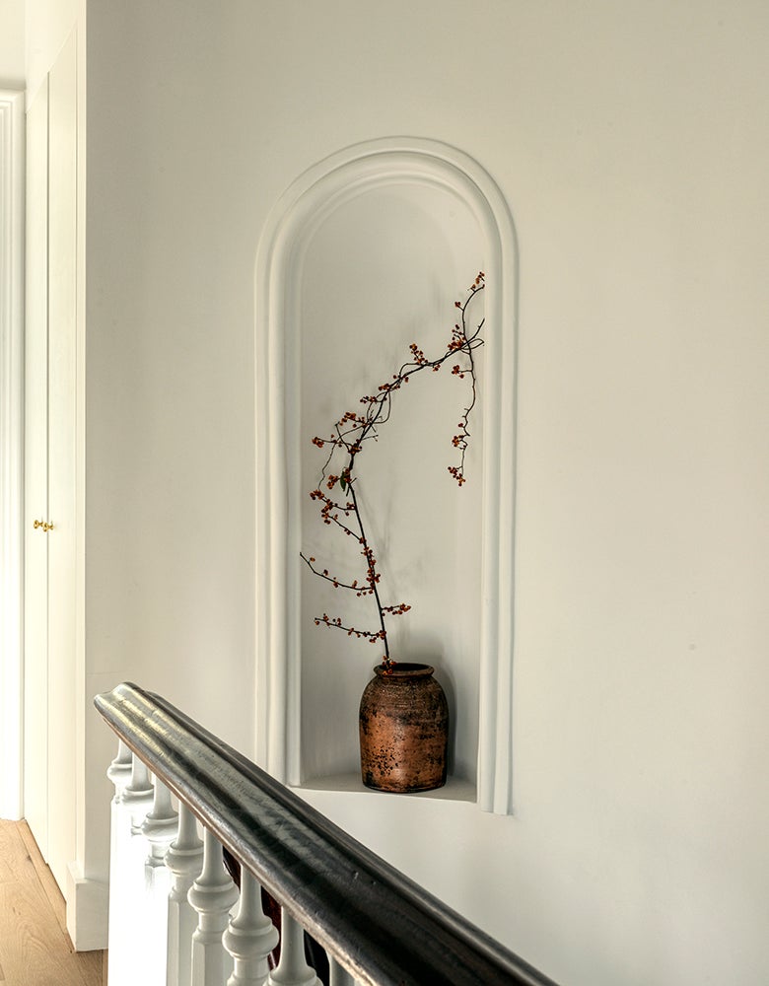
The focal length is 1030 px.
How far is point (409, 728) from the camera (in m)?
3.01
